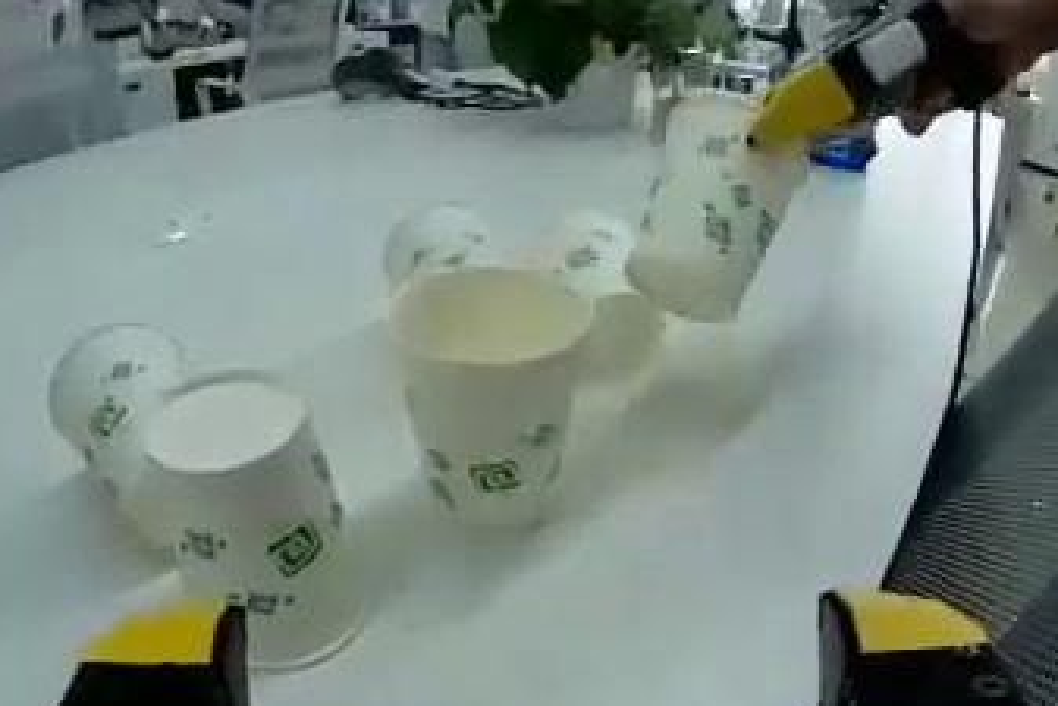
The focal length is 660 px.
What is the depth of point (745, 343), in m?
0.392
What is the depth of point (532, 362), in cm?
20.8
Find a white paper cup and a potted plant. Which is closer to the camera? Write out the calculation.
White paper cup: pixel (720, 196), depth ≈ 27.4 cm
Potted plant: pixel (582, 7), depth ≈ 80.3 cm
Depths: 27.4 < 80.3
Closer to the camera: white paper cup
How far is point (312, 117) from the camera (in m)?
1.037
